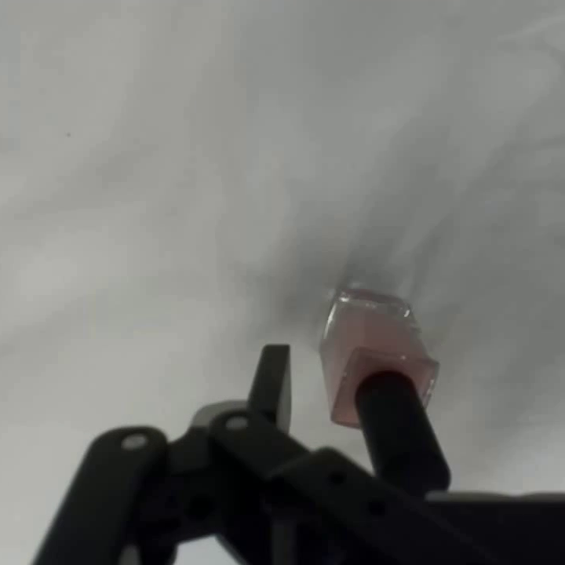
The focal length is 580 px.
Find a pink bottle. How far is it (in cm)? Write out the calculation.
Location: (370, 342)
Edge pixels: (322, 363), (423, 344)
Apparent size = sqrt((423 - 322)^2 + (363 - 344)^2) = 103 px
Actual size ≈ 3.4 cm
Depth = focal length * actual size / apparent size = 580 * 3.4 / 103 = 19.1 cm
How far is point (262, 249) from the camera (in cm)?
19.1
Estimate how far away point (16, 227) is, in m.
0.180
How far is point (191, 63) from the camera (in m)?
0.167
